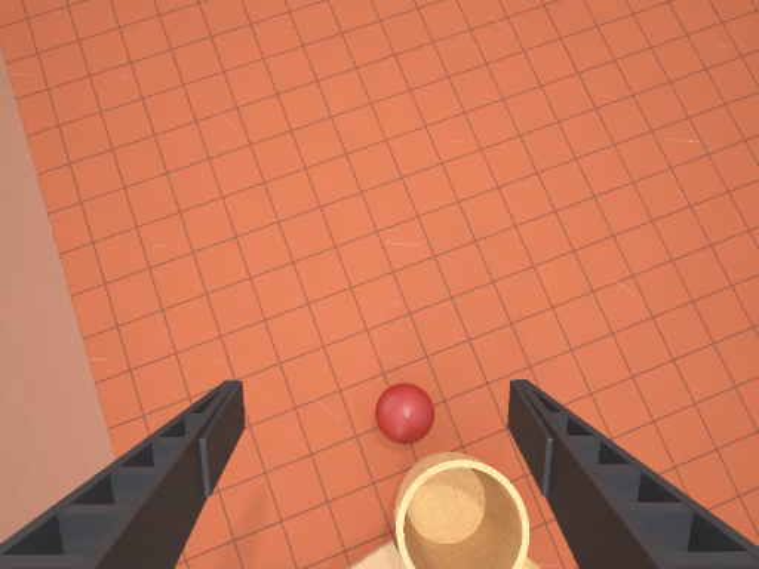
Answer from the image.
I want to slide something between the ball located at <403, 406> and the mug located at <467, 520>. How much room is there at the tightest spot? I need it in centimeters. 1.1
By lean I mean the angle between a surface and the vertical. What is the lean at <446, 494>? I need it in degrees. 90
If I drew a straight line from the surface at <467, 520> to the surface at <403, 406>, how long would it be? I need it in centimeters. 9.7
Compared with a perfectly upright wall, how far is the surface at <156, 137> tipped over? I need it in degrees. 90
